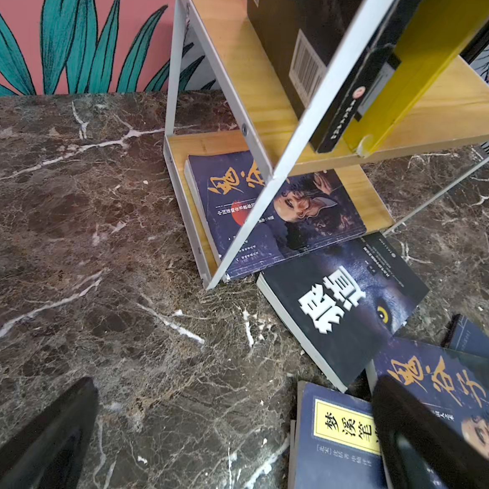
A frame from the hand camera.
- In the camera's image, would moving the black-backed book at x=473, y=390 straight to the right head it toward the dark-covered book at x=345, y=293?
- no
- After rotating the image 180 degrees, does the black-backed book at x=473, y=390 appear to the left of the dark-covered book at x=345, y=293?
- yes
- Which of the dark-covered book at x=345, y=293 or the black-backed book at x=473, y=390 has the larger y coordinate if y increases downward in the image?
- the black-backed book
